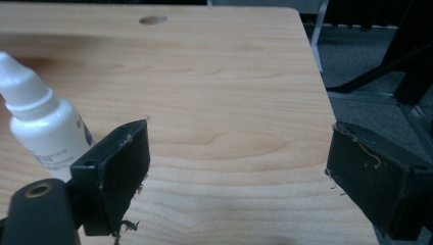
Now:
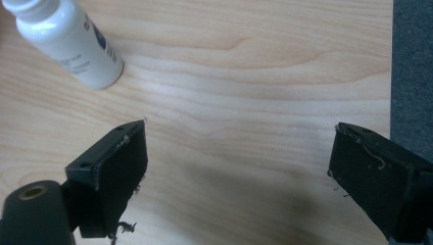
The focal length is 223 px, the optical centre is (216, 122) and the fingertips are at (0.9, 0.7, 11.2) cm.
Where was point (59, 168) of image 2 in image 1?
out of view
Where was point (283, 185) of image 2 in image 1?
out of view
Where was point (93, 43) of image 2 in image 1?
[81, 139]
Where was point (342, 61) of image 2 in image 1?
[306, 148]
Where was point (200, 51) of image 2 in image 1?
[181, 146]
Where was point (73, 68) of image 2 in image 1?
[53, 164]
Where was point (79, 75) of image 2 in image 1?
[58, 170]
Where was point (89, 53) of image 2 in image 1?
[75, 148]
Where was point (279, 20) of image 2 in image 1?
[247, 119]
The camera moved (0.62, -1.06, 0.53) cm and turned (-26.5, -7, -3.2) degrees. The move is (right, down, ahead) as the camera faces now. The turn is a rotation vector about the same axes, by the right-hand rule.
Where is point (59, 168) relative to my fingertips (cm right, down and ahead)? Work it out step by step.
Same point in image 1: out of view, so can't triangulate
Depth by eye ≈ 13.3 cm
Right of the camera = (x − centre x) × depth / focal length = (59 − 216) × 13.3 / 223 = -9.4 cm
Down from the camera = (y − centre y) × depth / focal length = (168 − 122) × 13.3 / 223 = 2.7 cm
Offset = (right, down, depth) − fingertips = (-9.4, 2.7, 13.3) − (0.9, 0.7, 11.2) = (-10.3, 2.0, 2.1) cm
Would the fingertips close on that exact spot? no
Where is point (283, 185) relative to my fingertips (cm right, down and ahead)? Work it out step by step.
Same point in image 1: out of view, so can't triangulate
Depth by eye ≈ 11.8 cm
Right of the camera = (x − centre x) × depth / focal length = (283 − 216) × 11.8 / 223 = 3.5 cm
Down from the camera = (y − centre y) × depth / focal length = (185 − 122) × 11.8 / 223 = 3.3 cm
Offset = (right, down, depth) − fingertips = (3.5, 3.3, 11.8) − (0.9, 0.7, 11.2) = (2.6, 2.6, 0.6) cm
Would the fingertips close on that exact spot? no
